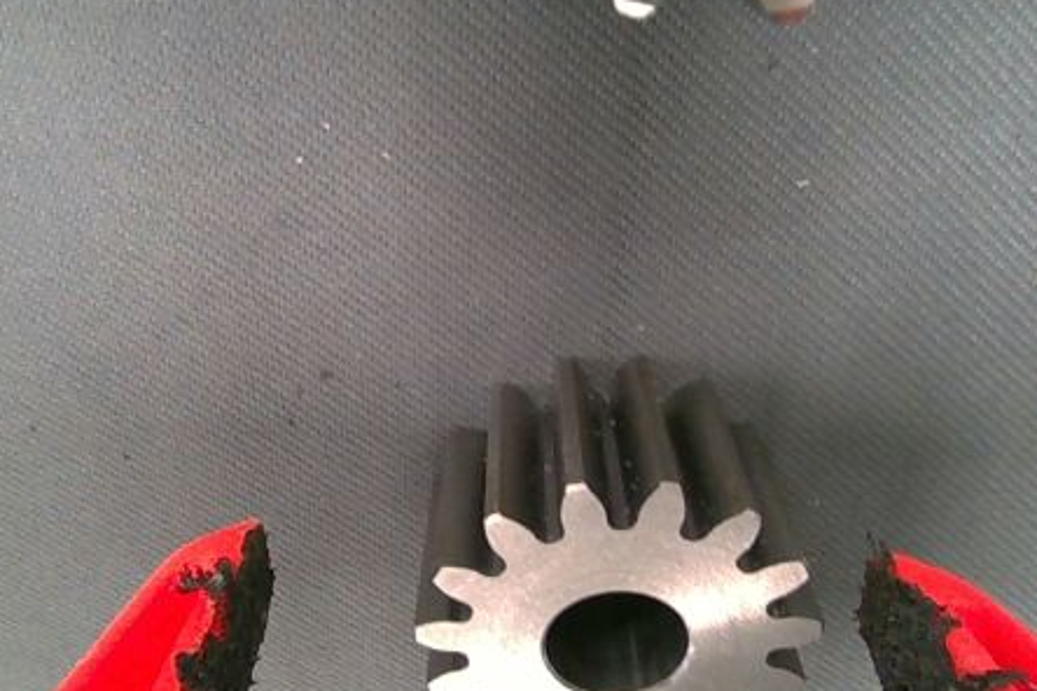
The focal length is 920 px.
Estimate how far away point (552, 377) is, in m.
0.11
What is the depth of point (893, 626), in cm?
9.5
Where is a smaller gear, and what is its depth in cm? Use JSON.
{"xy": [617, 587], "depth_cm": 9.2}
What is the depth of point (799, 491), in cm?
11.7
